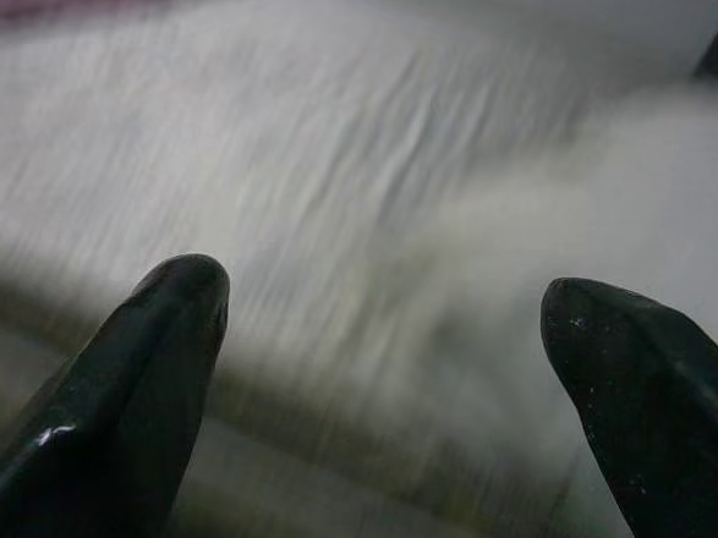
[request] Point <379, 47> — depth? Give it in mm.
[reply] Looks like 838 mm.
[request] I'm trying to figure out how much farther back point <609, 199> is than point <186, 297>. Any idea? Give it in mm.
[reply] Just about 227 mm.
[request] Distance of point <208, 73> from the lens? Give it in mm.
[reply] Approximately 716 mm.
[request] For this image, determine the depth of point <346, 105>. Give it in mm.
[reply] That's 729 mm.
